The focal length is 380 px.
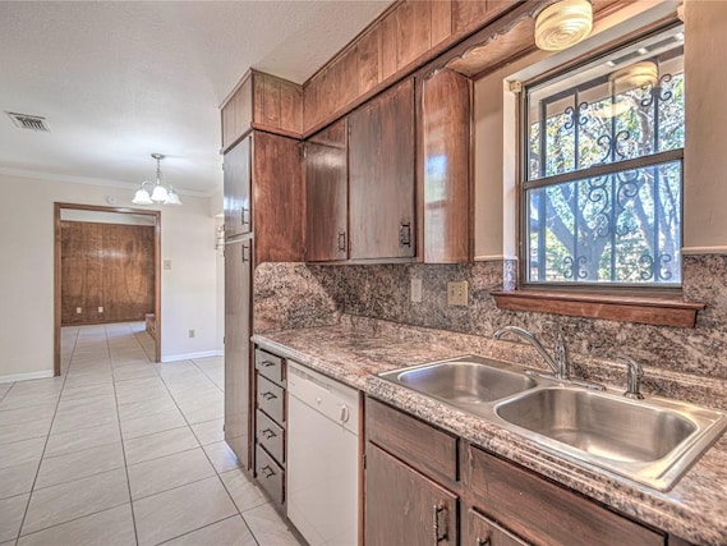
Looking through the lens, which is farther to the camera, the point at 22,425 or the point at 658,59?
the point at 22,425

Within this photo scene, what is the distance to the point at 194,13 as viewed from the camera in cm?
169

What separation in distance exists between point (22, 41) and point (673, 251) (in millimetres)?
3013

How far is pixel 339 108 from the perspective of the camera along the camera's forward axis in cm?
199

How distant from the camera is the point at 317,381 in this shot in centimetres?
161

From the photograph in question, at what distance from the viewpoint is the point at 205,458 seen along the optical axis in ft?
8.57

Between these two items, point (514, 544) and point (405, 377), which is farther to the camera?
point (405, 377)

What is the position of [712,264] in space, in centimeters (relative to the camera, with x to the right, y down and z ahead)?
(100, -3, 107)

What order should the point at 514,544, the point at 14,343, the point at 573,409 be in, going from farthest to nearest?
the point at 14,343, the point at 573,409, the point at 514,544

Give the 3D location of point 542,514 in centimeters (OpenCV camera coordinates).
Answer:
(38, 52, 80)

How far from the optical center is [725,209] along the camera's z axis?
1037mm

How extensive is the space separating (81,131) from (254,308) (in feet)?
7.69

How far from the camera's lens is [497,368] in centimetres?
144

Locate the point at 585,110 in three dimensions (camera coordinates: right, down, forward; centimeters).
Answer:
(89, -65, 150)

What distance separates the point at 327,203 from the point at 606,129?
53.2 inches

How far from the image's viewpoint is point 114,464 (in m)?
2.53

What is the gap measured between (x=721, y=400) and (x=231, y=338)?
2.42 meters

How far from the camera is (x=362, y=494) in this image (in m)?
1.35

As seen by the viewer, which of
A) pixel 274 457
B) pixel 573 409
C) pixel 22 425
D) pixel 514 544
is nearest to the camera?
pixel 514 544

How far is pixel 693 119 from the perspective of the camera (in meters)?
1.09

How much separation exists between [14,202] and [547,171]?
5499 mm

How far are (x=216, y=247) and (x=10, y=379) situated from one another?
2732 mm

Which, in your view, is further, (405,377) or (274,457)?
(274,457)
